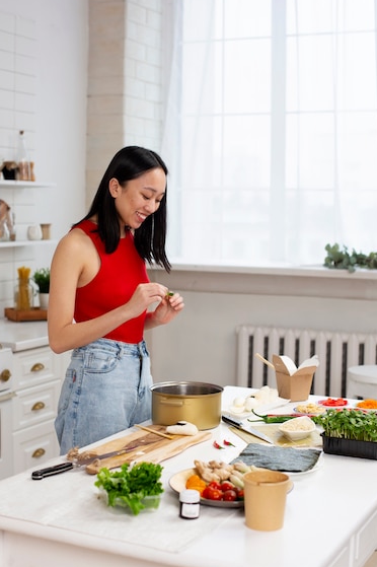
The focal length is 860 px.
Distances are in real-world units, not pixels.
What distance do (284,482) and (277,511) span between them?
0.20ft

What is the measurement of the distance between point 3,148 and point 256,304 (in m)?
1.80

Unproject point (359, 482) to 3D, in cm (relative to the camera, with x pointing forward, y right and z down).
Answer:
(215, 43, 50)

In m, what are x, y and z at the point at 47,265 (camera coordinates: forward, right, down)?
(5.21, -0.86, -0.11)

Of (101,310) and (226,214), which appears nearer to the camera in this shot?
(101,310)

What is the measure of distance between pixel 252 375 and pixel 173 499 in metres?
3.33

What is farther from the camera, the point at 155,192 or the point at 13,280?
the point at 13,280

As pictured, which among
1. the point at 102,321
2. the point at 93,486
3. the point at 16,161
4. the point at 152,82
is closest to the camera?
the point at 93,486

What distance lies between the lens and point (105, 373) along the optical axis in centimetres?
267

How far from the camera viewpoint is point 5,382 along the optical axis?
4095 mm

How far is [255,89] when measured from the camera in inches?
215

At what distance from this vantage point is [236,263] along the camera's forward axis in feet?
17.8

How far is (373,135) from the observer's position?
5131 millimetres

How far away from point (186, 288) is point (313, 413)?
2.77 meters

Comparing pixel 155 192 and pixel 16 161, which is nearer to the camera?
pixel 155 192

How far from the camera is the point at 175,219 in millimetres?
5721

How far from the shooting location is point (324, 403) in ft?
9.73

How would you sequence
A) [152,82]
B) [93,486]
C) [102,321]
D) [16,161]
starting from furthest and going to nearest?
[152,82] → [16,161] → [102,321] → [93,486]

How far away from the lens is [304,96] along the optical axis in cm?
529

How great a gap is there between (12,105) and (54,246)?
92 centimetres

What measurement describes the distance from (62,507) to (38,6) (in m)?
3.77

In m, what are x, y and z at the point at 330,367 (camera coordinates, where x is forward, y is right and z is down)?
(5.07, 0.84, 0.50)

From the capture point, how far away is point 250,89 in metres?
5.46
